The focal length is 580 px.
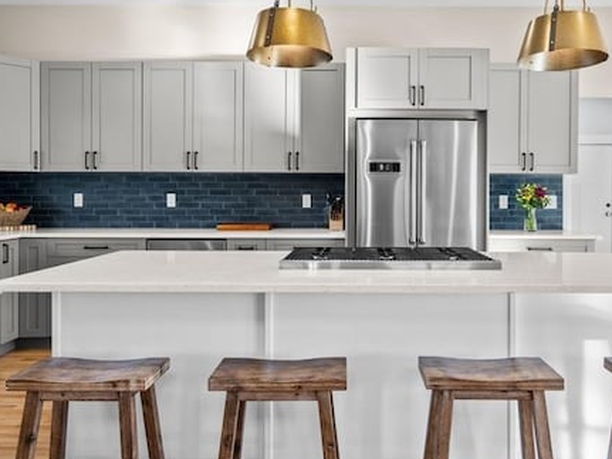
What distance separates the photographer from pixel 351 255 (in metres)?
2.44

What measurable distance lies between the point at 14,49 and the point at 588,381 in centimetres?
496

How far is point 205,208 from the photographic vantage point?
5073 millimetres

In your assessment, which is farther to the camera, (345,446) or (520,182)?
(520,182)

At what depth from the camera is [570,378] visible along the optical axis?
2.21m

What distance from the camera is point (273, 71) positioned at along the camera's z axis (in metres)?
4.57

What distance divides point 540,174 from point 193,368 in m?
3.35

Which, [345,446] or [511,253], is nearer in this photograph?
[345,446]

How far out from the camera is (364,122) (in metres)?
4.15

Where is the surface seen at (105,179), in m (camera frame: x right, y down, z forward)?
(-1.69, -0.43, 5.14)

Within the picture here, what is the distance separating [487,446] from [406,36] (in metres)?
3.50

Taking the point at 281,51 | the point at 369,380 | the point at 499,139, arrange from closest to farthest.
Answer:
1. the point at 369,380
2. the point at 281,51
3. the point at 499,139

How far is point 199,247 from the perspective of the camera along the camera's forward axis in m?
4.47

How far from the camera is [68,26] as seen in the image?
16.4 feet

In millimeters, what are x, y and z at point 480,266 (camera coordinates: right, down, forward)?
(679, 144, 2230)

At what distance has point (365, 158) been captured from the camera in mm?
4159

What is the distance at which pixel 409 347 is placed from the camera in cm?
222

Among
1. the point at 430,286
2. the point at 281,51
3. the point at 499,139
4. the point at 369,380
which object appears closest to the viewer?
the point at 430,286

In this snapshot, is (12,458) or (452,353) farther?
(12,458)

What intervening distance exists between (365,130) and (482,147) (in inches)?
35.7

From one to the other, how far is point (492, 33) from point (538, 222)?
5.42 ft

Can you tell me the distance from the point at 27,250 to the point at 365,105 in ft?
8.99

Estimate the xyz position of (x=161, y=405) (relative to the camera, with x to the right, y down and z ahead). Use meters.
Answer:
(-0.55, 0.68, 2.34)
